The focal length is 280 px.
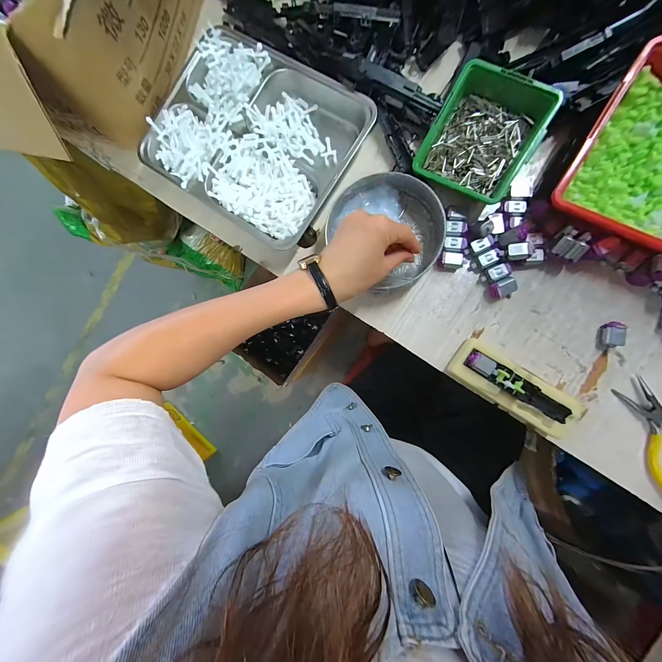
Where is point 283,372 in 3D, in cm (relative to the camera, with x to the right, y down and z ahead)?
(-14.4, 12.5, 83.6)

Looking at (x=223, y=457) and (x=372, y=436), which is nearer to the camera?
(x=372, y=436)

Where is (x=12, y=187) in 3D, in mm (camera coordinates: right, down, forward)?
(-1429, -645, 1249)

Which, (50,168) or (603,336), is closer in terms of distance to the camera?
(603,336)

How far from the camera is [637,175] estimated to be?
304mm

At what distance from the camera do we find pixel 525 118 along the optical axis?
321 mm

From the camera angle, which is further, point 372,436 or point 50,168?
point 50,168

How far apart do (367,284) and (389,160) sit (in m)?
0.214

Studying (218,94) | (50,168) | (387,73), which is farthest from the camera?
(50,168)

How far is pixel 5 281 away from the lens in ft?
4.413

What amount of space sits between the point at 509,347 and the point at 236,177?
0.420m

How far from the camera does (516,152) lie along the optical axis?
32.1 cm

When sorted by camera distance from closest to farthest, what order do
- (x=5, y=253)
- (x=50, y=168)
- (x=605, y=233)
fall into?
(x=605, y=233) → (x=50, y=168) → (x=5, y=253)

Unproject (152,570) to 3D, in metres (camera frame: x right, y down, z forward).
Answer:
(-0.094, 0.126, 0.146)

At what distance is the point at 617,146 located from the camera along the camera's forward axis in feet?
0.967

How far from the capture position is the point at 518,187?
343mm

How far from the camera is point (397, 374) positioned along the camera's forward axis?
55.0cm

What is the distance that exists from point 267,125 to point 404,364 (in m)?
0.443

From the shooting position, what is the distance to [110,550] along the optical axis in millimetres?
142

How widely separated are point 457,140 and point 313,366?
35.49 inches

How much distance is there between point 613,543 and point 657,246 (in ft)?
2.464

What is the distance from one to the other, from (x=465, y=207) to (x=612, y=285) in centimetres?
19.7

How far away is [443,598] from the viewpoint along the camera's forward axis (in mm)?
191
